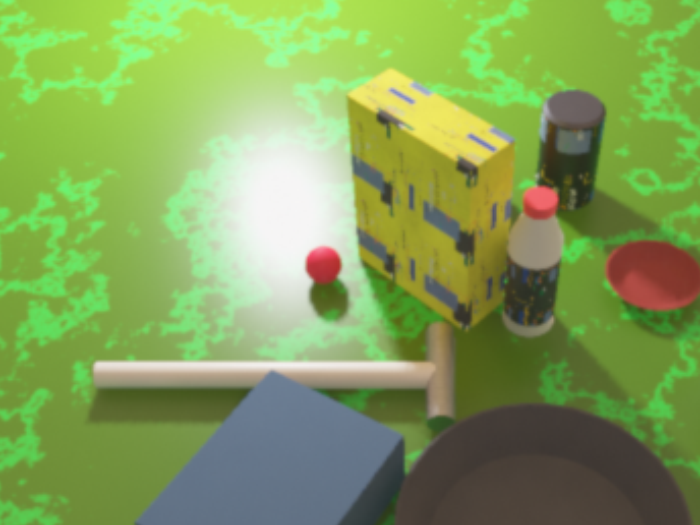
Do you think the box at pixel (430, 196) or the spot at (200, 5) is closer to the camera?
[A] the spot at (200, 5)
[B] the box at pixel (430, 196)
-> B
What's the distance from my viewpoint to the spot at (475, 94)?
[A] 1287 millimetres
[B] 641 millimetres
[C] 909 millimetres
-> A
Between the ball at pixel (322, 265) and the spot at (200, 499), which is further from where the shot was taken?
[A] the ball at pixel (322, 265)
[B] the spot at (200, 499)
-> A
What is the depth value of the bottle at pixel (534, 265)?
[A] 1857 millimetres
[B] 473 millimetres
[C] 239 millimetres
[D] 937 millimetres
-> D
